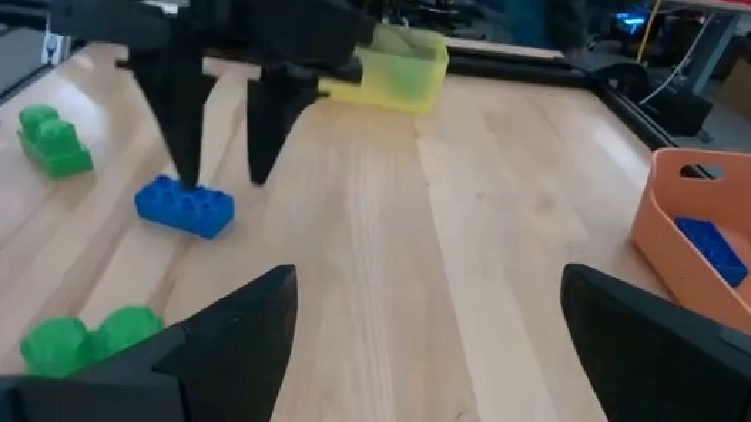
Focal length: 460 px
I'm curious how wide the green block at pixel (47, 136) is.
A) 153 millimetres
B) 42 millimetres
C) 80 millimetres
B
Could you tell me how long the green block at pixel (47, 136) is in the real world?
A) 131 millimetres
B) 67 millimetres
B
